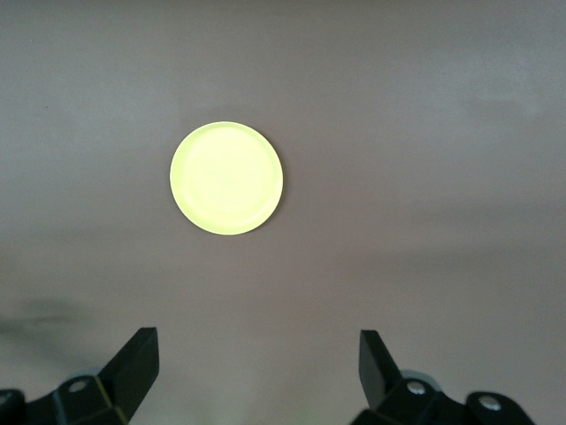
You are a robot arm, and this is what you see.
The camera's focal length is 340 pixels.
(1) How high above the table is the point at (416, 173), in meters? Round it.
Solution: 0.00 meters.
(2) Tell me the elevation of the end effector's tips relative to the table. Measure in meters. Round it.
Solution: 0.43 meters.
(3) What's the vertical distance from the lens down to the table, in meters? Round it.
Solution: 0.58 meters.
